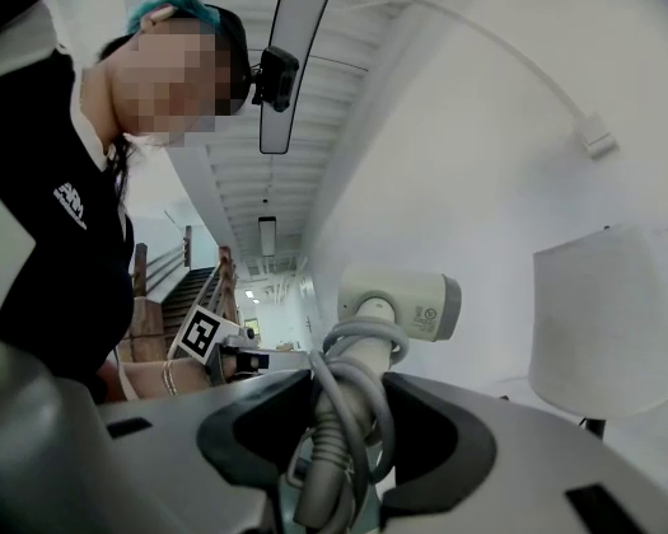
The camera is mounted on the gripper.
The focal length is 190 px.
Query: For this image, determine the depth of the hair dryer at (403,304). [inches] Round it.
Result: approximately 6 in
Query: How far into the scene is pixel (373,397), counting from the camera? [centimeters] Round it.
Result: approximately 9 cm
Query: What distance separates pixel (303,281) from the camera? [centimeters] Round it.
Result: approximately 398 cm
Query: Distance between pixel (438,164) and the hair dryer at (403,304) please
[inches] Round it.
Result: approximately 32 in
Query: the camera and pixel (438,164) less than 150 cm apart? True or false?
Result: true
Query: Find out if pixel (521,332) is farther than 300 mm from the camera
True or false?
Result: true
